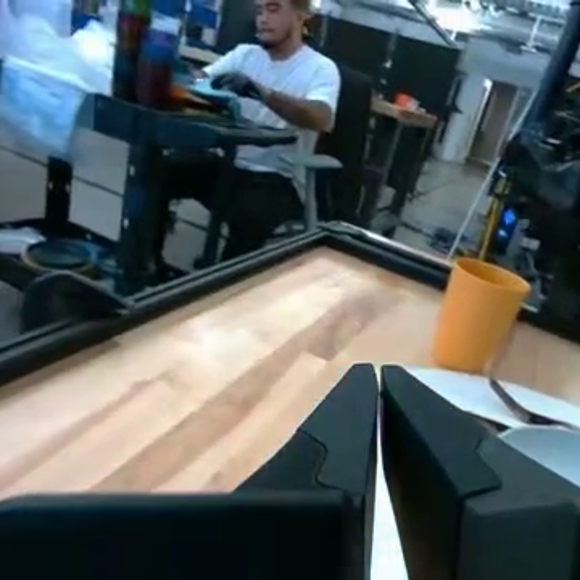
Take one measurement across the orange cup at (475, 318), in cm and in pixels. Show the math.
Real size ≈ 7.1 cm
Opposite edges: (442, 306), (510, 331)
Size in pixels = sqrt((510 - 442)^2 + (331 - 306)^2) = 72 px
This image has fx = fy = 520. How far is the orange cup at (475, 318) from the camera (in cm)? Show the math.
Depth = focal length * real size / size in pixels = 520 * 7.1 / 72 = 51.3 cm
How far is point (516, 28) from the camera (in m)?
3.223
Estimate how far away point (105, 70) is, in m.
1.321
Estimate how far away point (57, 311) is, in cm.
36.9
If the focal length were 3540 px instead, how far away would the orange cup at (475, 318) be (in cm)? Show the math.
Depth = focal length * real size / size in pixels = 3540 * 7.1 / 72 = 349.1 cm
